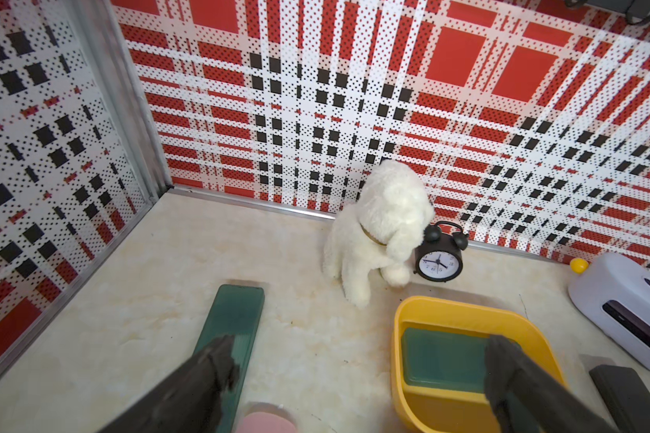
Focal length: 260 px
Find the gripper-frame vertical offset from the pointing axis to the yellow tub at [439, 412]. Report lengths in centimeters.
You'd move 31.4 centimeters down.
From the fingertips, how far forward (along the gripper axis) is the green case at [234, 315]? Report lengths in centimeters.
Still 20.7 centimeters.
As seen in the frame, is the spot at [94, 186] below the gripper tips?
No.
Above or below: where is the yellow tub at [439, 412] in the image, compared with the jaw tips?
The yellow tub at [439, 412] appears below the jaw tips in the image.
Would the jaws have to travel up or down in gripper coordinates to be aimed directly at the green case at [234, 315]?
Go down.
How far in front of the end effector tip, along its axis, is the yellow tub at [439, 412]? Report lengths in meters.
0.135 meters or so.
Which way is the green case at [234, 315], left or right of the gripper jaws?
For the green case at [234, 315], it's left.
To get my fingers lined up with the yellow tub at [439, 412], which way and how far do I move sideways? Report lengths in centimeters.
It's 11.3 centimeters right.
